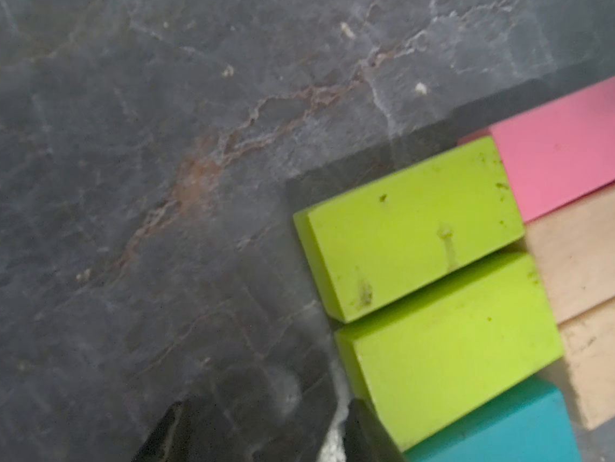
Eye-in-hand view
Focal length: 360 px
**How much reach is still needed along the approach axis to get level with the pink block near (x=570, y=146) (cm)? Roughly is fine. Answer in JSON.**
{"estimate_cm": 5}

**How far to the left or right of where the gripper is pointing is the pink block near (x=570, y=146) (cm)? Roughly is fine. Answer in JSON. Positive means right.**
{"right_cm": 9}

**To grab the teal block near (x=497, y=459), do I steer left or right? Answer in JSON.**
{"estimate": "right"}

